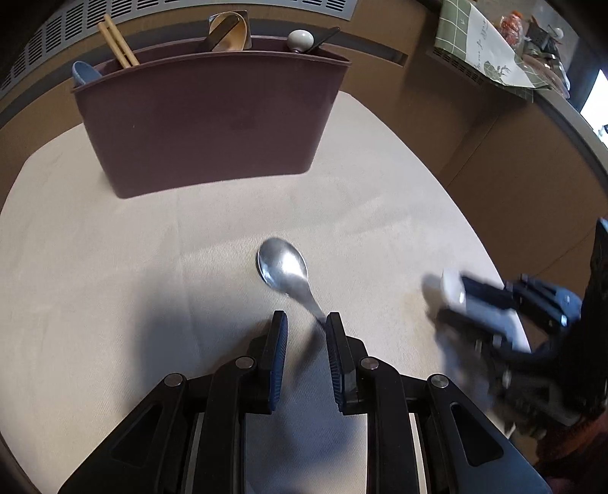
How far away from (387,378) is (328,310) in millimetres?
70

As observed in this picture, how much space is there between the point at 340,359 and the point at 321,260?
8.1 centimetres

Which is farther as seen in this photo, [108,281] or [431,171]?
[431,171]

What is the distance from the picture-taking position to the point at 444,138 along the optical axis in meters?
0.547

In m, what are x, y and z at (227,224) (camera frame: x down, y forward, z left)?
(-0.022, 0.151, 0.052)

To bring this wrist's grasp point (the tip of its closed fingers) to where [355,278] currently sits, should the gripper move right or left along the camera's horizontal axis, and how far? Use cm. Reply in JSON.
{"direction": "right", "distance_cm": 3.3}

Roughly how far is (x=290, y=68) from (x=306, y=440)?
0.684 feet

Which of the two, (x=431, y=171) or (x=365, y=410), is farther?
(x=431, y=171)

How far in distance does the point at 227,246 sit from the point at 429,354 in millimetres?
153

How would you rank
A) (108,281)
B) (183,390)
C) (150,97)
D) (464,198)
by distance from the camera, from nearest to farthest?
(183,390) → (150,97) → (108,281) → (464,198)

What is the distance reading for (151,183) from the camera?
143 millimetres

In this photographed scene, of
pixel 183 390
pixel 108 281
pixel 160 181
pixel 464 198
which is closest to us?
pixel 183 390

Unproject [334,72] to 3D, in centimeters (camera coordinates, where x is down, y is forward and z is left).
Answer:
(-11.8, 11.4, -1.9)

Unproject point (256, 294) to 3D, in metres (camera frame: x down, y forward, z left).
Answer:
(0.021, 0.132, 0.028)

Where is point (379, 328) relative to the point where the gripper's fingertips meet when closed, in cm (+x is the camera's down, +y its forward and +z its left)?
(1.0, 0.7, -4.7)

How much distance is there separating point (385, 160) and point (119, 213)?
10.48 inches

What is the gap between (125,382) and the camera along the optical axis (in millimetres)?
86

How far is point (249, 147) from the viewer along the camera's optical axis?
15.1 centimetres

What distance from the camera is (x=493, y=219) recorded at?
0.566 meters

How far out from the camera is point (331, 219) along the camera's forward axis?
173 mm

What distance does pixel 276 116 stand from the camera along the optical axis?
135 millimetres

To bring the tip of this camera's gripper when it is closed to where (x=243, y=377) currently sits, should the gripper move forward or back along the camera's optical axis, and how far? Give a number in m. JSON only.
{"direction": "back", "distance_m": 0.060}

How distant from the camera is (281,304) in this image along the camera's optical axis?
0.434 feet

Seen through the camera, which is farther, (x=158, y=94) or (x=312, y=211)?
(x=312, y=211)

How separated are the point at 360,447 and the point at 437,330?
97 mm

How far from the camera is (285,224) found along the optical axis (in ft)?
0.529

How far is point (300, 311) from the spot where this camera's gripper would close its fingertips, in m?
0.005
